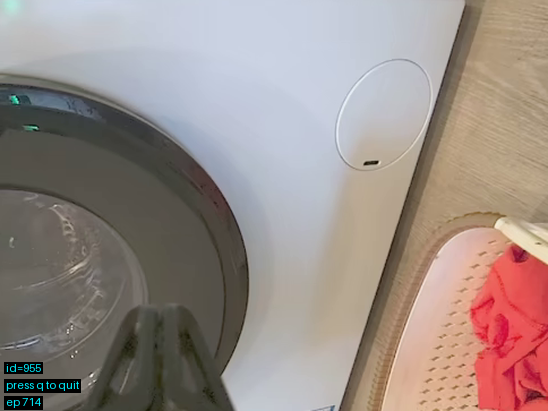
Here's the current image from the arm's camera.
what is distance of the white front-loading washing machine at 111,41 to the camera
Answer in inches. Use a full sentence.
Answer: Seen from the camera, the white front-loading washing machine at 111,41 lies at a depth of 17.3 inches.
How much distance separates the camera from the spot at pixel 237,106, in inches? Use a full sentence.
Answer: Along the camera's viewing axis, the spot at pixel 237,106 is 20.2 inches out.
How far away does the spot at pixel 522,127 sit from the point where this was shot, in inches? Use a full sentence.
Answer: The spot at pixel 522,127 sits 22.4 inches from the camera.
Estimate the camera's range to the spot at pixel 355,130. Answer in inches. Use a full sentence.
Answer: From the lens, the spot at pixel 355,130 is about 23.0 inches away.
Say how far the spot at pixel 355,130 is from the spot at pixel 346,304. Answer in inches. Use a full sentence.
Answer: From the spot at pixel 355,130 to the spot at pixel 346,304 it is 8.8 inches.
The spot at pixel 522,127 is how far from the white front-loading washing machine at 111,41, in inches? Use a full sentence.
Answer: The spot at pixel 522,127 lies at a distance from the white front-loading washing machine at 111,41 of about 15.0 inches.
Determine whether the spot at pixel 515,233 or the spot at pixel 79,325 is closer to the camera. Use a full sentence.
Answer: The spot at pixel 515,233 and the spot at pixel 79,325 differ in depth, and the closer of them is the spot at pixel 515,233.
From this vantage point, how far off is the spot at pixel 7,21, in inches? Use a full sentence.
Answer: The depth of the spot at pixel 7,21 is 15.7 inches.
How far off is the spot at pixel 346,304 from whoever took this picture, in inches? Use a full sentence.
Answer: Relative to the camera, the spot at pixel 346,304 sits at a depth of 27.5 inches.
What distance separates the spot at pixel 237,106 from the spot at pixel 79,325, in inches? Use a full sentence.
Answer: A straight line from the spot at pixel 237,106 to the spot at pixel 79,325 would be 11.2 inches long.
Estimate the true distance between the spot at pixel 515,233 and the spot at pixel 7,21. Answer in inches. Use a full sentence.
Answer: Taking depth into account, the spot at pixel 515,233 and the spot at pixel 7,21 are 15.0 inches apart.
